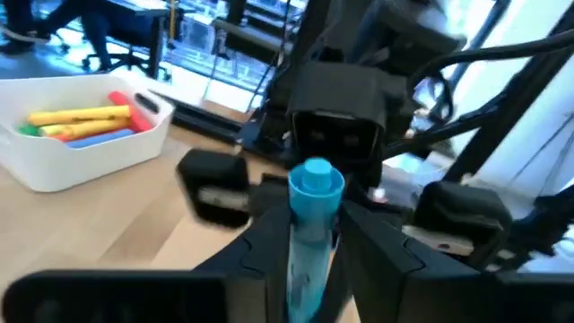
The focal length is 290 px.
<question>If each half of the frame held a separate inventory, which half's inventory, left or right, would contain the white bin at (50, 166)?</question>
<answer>left</answer>
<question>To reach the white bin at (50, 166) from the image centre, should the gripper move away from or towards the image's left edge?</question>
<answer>towards</answer>
